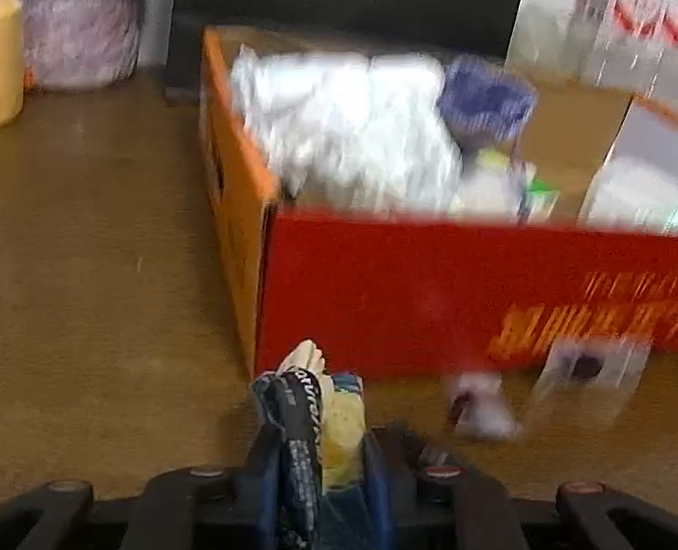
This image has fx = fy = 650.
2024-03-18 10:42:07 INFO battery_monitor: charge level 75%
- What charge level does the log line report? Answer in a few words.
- 75%
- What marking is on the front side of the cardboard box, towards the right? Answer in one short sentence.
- There is yellow-orange writing printed on it.
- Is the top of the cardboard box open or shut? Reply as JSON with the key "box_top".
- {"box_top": "open"}
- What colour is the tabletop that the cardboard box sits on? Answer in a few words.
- Brown
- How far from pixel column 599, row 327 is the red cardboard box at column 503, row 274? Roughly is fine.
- 6 cm.
